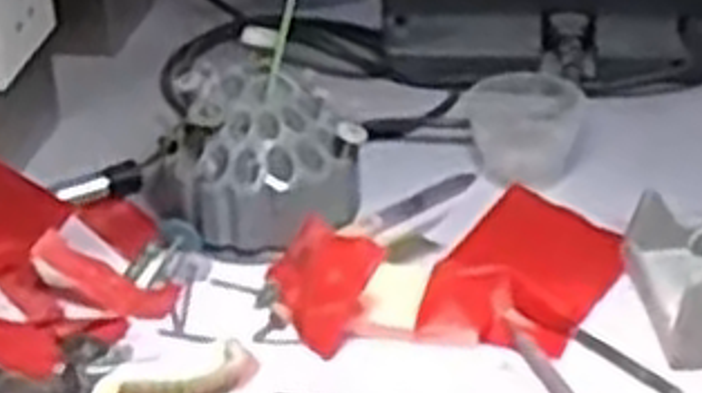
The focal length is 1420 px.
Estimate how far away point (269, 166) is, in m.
0.694
